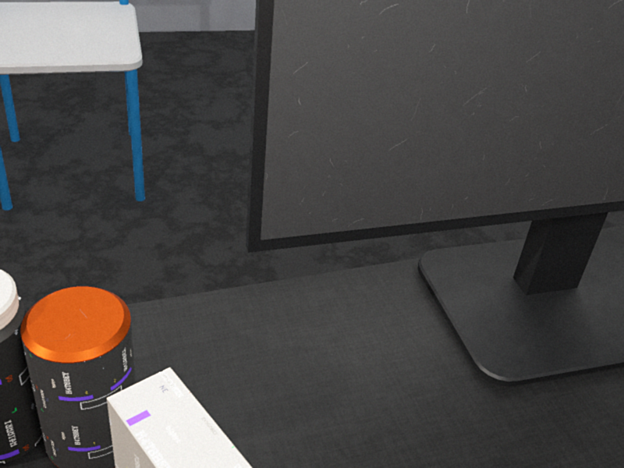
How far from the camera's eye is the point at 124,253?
2.081 m

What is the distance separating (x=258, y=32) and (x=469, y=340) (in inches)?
12.98

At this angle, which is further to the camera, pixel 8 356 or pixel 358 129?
pixel 358 129

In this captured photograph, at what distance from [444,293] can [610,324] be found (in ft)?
0.488

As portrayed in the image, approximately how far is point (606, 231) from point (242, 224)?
1.523 metres

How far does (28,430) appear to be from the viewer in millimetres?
512

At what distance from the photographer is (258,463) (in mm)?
538

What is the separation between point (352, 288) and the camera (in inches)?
27.28

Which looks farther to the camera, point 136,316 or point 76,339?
point 136,316

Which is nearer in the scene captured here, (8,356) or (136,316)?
(8,356)

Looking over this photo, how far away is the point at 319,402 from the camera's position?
586 millimetres

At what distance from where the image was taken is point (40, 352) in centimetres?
44.6

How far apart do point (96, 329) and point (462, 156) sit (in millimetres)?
285

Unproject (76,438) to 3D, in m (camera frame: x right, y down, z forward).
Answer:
(-0.153, 0.133, 0.489)

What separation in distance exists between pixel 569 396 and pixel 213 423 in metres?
0.365

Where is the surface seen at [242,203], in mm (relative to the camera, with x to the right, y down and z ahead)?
(-213, -95, 2314)

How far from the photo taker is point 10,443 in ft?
1.657

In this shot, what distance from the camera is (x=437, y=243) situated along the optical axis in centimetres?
223.9

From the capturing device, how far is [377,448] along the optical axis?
55.7 centimetres

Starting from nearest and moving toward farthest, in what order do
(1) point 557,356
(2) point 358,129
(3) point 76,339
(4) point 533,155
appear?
(3) point 76,339 < (2) point 358,129 < (4) point 533,155 < (1) point 557,356

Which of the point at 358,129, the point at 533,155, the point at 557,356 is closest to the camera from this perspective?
the point at 358,129

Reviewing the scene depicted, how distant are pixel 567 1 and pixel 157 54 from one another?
9.025ft

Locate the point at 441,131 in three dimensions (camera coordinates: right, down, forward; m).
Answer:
(0.092, -0.073, 0.533)
